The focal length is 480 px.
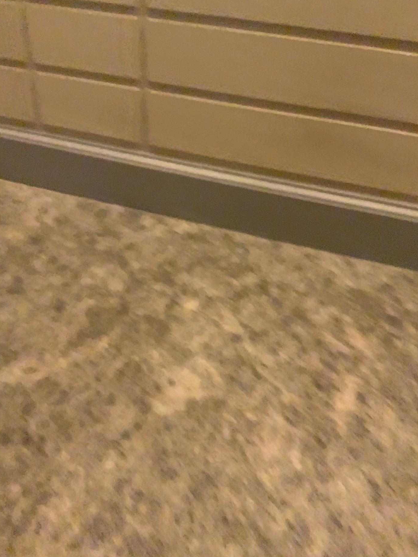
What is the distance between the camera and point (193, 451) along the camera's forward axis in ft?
4.77

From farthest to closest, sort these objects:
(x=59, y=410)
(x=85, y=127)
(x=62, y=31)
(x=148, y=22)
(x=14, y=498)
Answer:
(x=85, y=127) > (x=62, y=31) > (x=148, y=22) > (x=59, y=410) > (x=14, y=498)

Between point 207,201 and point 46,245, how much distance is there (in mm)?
804

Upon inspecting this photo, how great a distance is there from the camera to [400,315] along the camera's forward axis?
2.04 meters

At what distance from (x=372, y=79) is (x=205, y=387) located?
4.56ft

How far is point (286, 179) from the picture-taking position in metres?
2.30

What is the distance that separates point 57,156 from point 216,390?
1607mm

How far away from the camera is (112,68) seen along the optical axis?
2.25 m

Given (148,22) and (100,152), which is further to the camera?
(100,152)

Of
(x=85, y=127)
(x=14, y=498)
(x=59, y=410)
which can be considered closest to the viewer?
(x=14, y=498)

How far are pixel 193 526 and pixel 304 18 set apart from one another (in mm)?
1841

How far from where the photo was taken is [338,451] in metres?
1.49

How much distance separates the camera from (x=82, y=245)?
227 cm

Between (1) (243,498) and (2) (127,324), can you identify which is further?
(2) (127,324)

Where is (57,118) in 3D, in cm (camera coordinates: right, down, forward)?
(-78, -83, 249)

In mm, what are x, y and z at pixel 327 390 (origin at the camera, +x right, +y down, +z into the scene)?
(409, 385, 1681)

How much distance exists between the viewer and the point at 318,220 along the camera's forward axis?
2.33 m

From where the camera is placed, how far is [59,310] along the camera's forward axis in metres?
1.90

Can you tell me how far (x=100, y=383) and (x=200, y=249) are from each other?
2.95 feet

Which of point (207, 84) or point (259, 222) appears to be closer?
point (207, 84)

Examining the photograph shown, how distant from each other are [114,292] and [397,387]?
115 centimetres

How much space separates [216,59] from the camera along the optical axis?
2.09 metres

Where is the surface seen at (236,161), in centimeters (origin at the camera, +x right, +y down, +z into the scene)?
(13, -57, 233)
